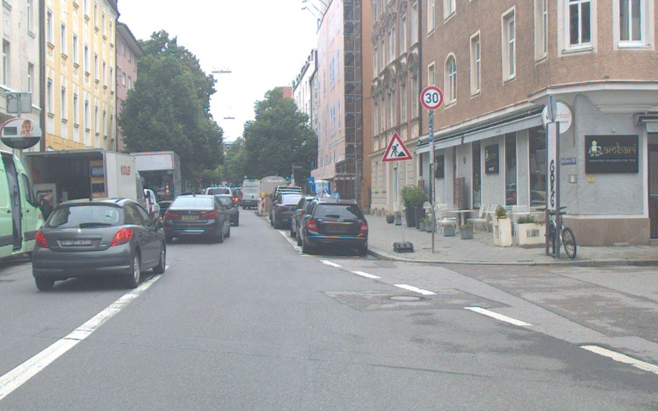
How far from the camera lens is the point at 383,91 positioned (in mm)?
48858

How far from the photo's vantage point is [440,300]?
1213 centimetres

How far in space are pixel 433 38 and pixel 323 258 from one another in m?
18.9

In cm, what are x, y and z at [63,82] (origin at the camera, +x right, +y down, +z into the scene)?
(-1626, -720, 5006)

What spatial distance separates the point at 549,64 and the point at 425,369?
15.7 meters

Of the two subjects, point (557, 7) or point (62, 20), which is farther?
point (62, 20)

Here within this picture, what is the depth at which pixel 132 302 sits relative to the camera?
39.1ft

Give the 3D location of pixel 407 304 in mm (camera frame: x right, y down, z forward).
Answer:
(1099, 1320, 11589)

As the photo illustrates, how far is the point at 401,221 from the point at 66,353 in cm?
2893

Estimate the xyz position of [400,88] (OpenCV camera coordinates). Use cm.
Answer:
(380, -590, 4386)

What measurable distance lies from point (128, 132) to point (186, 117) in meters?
4.88

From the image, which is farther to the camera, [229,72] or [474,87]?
[229,72]

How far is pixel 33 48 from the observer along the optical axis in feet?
141

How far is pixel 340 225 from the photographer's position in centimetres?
2172

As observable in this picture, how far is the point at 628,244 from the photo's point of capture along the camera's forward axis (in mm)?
20938

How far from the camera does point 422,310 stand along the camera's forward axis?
1109 centimetres

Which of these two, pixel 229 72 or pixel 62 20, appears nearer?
pixel 62 20

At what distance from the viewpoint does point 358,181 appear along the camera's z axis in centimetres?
6089

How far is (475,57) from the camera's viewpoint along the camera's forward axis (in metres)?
30.6

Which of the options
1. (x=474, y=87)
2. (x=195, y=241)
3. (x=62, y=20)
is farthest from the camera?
(x=62, y=20)

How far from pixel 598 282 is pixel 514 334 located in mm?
5646

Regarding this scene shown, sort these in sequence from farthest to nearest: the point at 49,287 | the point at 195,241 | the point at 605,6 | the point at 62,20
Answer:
the point at 62,20
the point at 195,241
the point at 605,6
the point at 49,287

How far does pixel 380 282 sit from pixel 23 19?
32577 mm
